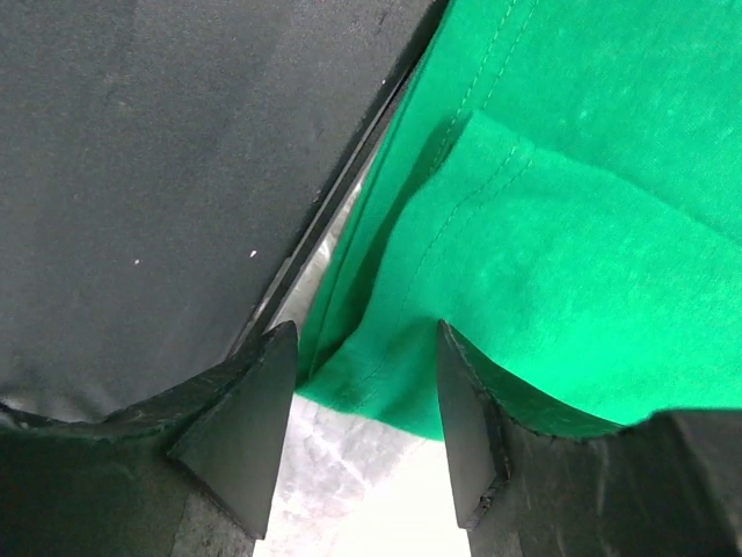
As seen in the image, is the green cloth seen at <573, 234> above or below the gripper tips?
above
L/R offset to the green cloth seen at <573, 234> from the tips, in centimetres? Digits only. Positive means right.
6.5
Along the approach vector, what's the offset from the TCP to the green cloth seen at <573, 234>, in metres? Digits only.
0.020
